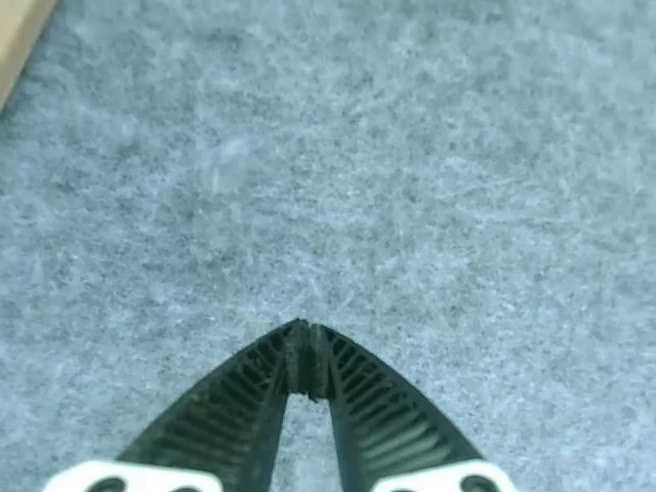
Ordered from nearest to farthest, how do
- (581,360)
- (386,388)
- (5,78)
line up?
(386,388) → (5,78) → (581,360)

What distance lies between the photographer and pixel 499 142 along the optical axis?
14.9cm

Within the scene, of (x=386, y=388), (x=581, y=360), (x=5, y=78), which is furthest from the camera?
(x=581, y=360)

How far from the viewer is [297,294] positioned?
0.15m

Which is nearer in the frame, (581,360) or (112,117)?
(112,117)

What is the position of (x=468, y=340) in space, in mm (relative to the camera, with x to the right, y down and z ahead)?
(43, 31, 155)

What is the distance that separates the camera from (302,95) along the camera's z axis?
14.2 centimetres

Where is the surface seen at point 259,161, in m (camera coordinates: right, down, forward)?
(-0.025, -0.027, 0.143)

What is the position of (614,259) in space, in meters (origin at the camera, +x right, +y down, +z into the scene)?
(0.093, 0.004, 0.156)

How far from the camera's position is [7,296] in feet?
0.46

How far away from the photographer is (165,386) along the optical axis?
147mm

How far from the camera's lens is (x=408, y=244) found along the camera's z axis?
15.0cm

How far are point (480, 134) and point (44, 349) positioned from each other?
0.15 m

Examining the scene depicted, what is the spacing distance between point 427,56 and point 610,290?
3.90 inches

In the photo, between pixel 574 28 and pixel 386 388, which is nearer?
pixel 386 388

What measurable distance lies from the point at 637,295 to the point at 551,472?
6.8 centimetres

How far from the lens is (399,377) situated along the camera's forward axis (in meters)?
0.10

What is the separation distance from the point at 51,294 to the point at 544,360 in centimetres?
16.1

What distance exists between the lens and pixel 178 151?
14.1cm

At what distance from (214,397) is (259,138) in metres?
0.08

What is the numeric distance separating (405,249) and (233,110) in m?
0.07

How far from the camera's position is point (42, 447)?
5.72 inches

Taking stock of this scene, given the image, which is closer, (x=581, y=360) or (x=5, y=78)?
(x=5, y=78)
